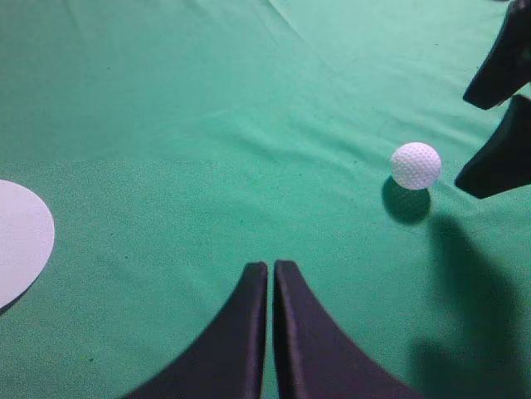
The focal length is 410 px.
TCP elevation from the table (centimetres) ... 16.5
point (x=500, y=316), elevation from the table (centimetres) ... 0.0
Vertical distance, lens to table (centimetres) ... 28.1
